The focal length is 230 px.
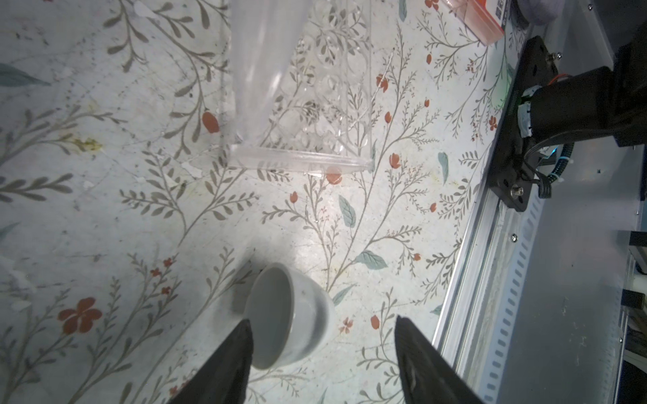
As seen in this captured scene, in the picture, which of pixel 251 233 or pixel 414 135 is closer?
pixel 251 233

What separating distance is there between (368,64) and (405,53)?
0.042 meters

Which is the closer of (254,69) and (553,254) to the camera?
(254,69)

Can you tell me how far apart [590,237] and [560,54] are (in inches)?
10.70

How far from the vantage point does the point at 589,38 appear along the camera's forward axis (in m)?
0.367

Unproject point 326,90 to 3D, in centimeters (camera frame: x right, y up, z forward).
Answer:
(0.1, 7.1, 15.3)

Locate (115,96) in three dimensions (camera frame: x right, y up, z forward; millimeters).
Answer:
(-98, 46, 106)

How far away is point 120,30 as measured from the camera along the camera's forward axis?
0.107 m

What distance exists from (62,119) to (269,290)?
11.6 cm

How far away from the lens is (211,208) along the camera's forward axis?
12.4 cm

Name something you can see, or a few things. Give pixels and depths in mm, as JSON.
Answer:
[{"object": "floral mat", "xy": [104, 209], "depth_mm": 104}]

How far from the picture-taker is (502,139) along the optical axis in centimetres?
24.6

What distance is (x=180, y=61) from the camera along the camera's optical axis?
0.117 meters

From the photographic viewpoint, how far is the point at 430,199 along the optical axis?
0.201 meters

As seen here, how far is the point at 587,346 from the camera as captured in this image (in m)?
0.362

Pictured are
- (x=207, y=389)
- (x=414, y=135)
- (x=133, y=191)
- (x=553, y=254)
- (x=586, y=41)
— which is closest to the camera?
(x=207, y=389)

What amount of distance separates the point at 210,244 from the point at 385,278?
127mm

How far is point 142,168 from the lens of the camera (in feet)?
0.363
